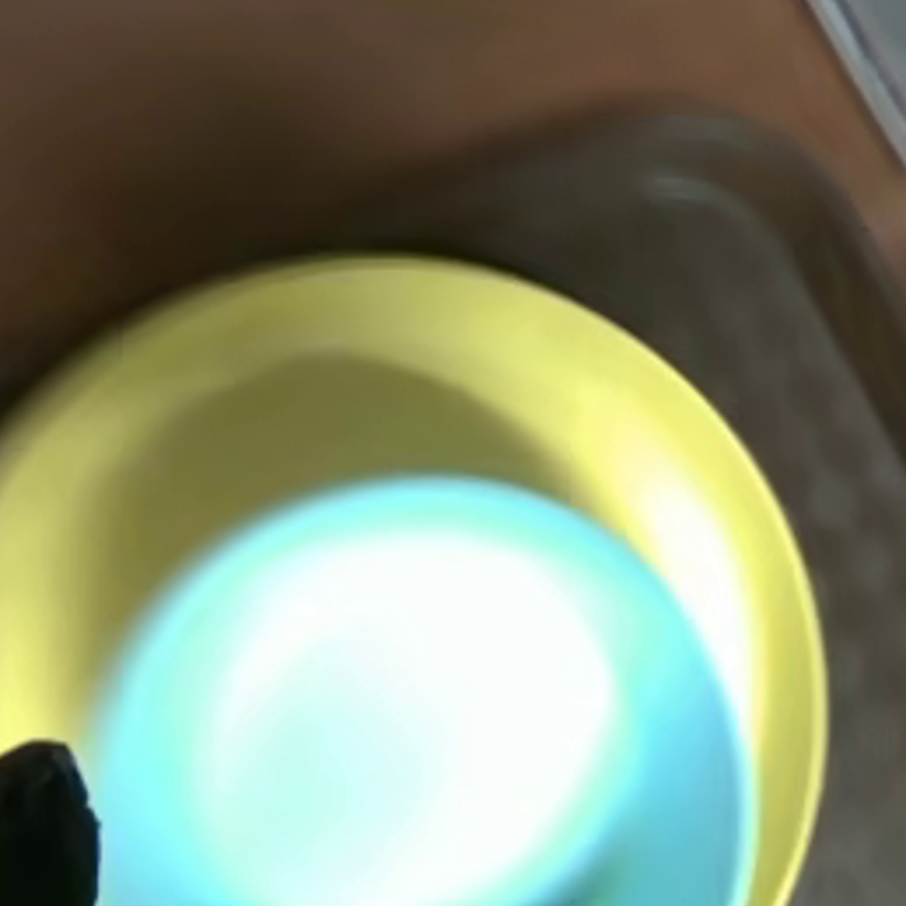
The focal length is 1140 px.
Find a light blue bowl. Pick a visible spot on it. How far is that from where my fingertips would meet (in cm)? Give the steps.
Where the fingertips would meet: pixel (568, 813), depth ≈ 9.5 cm
Light blue bowl: pixel (425, 792), depth ≈ 24.3 cm
Forward = object depth - fingertip depth = 24.3 - 9.5 = 14.8 cm
Right of the fingertips ≈ -3.2 cm
Down from the fingertips ≈ 4.8 cm
Straight-line distance = sqrt(forward^2 + right^2 + down^2) = sqrt(14.8^2 + (-3.2)^2 + 4.8^2) = 15.9 cm
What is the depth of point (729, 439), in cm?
26.0
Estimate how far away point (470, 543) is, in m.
0.255
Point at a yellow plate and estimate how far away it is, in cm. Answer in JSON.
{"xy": [334, 372], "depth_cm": 25.8}
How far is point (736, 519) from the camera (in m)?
0.259
